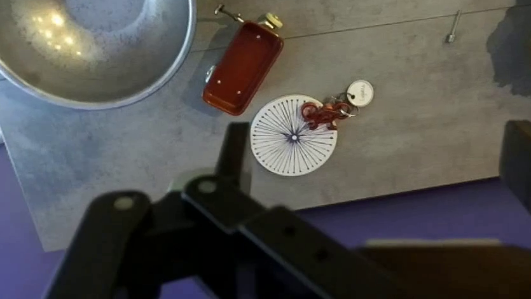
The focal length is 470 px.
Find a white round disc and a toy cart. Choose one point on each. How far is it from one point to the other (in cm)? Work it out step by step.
White round disc: at (285, 152), depth ≈ 56.3 cm
Toy cart: at (243, 68), depth ≈ 49.9 cm
Gap in the image plane ≈ 10.9 cm
Depth gap = 56.3 − 49.9 = 6.4 cm
Distance = √(gap in the image plane² + depth gap²) = √(10.9² + 6.4²) = 12.6 cm
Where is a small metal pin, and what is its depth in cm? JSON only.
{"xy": [451, 35], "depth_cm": 54.3}
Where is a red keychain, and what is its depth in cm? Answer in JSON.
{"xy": [322, 114], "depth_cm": 54.2}
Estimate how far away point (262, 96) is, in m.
0.545
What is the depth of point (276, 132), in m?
0.553
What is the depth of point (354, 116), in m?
0.551
